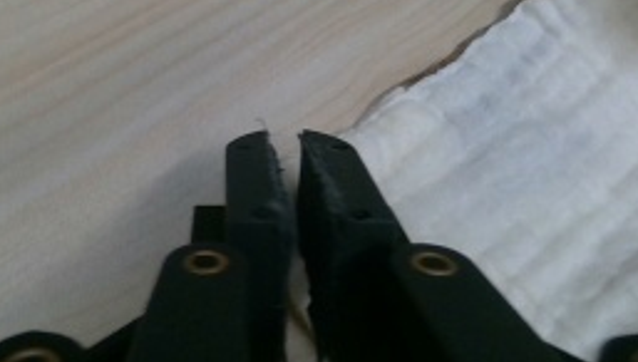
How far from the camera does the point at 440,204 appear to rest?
0.126m

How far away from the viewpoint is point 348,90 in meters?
0.132

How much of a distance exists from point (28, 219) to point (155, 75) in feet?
0.139

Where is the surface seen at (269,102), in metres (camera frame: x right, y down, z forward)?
(-0.012, -0.018, 0.125)

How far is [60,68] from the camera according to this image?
0.115m

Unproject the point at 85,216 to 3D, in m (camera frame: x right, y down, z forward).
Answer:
(-0.048, 0.008, 0.105)

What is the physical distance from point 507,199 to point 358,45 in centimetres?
5.1

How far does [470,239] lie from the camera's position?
125 millimetres

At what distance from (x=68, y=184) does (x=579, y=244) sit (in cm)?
11.3

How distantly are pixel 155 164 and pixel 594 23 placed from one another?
0.127 m

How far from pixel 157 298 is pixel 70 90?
7.2cm

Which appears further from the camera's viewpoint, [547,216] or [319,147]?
[547,216]

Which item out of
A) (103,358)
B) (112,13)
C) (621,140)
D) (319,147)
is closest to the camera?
(103,358)

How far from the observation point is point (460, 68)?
0.465 ft

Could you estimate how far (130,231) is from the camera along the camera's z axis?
107 millimetres

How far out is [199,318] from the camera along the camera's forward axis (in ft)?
0.198

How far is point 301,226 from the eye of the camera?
0.095 m

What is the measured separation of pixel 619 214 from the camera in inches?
5.38

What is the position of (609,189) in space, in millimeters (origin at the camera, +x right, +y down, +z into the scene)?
(68, 2, 138)

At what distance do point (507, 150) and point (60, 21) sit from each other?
111 mm

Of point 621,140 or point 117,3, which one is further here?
point 621,140

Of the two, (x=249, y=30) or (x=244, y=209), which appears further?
(x=249, y=30)

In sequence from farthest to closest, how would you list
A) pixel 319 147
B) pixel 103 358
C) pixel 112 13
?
pixel 112 13 > pixel 319 147 > pixel 103 358
